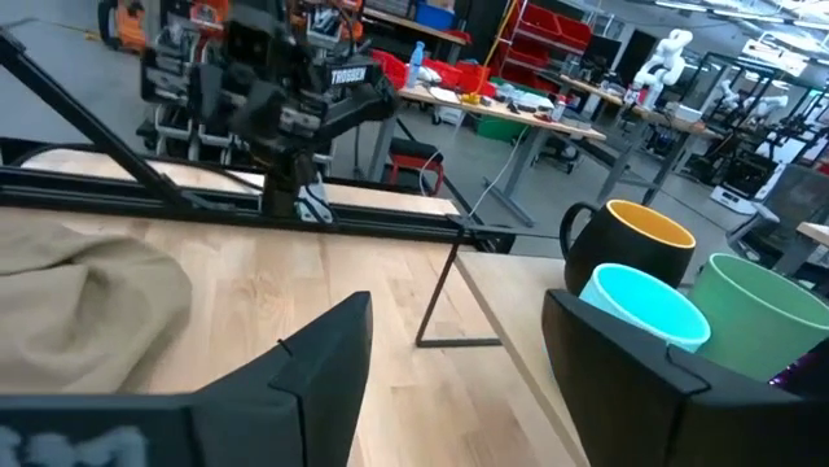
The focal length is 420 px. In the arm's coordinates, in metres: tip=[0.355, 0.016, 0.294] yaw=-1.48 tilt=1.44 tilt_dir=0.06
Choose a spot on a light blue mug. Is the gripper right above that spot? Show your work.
Light blue mug: pixel (626, 292)
Where the gripper would land: below the image
Error right in the image ≈ 0.187 m
Error up in the image ≈ 0.187 m
Image right, in the arm's axes = (cos(yaw), sin(yaw)) = (cos(-1.48), sin(-1.48)) = (0.091, -0.996)
Image up, in the arm's axes = (-sin(yaw), cos(yaw)) = (0.996, 0.091)
Move = error right · image right + error up · image up = 0.187 · (0.091, -0.996) + 0.187 · (0.996, 0.091) = (0.203, -0.169) m
Target = tip + move = (0.355, 0.016) + (0.203, -0.169) = (0.558, -0.153) m
Distance to move = √(0.203² + (-0.169)²) = 0.264 m
Lined up (within 0.02 m)? 0.264 ≥ 0.02, so no
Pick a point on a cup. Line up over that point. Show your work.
Cup: pixel (767, 317)
Where the gripper would land: below the image
Error right in the image ≈ 0.243 m
Error up in the image ≈ 0.130 m
Image right, in the arm's axes = (cos(yaw), sin(yaw)) = (cos(-1.48), sin(-1.48)) = (0.091, -0.996)
Image up, in the arm's axes = (-sin(yaw), cos(yaw)) = (0.996, 0.091)
Move = error right · image right + error up · image up = 0.243 · (0.091, -0.996) + 0.130 · (0.996, 0.091) = (0.152, -0.230) m
Target = tip + move = (0.355, 0.016) + (0.152, -0.230) = (0.507, -0.214) m
Distance to move = √(0.152² + (-0.230)²) = 0.276 m
Lined up before the move (within 0.02 m)? 0.276 ≥ 0.02, so no
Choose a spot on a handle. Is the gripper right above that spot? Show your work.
Handle: pixel (567, 219)
Where the gripper would land: below the image
Error right in the image ≈ 0.193 m
Error up in the image ≈ 0.344 m
Image right, in the arm's axes = (cos(yaw), sin(yaw)) = (cos(-1.48), sin(-1.48)) = (0.091, -0.996)
Image up, in the arm's axes = (-sin(yaw), cos(yaw)) = (0.996, 0.091)
Move = error right · image right + error up · image up = 0.193 · (0.091, -0.996) + 0.344 · (0.996, 0.091) = (0.360, -0.161) m
Target = tip + move = (0.355, 0.016) + (0.360, -0.161) = (0.715, -0.145) m
Distance to move = √(0.360² + (-0.161)²) = 0.394 m
Lined up (within 0.02 m)? 0.394 ≥ 0.02, so no
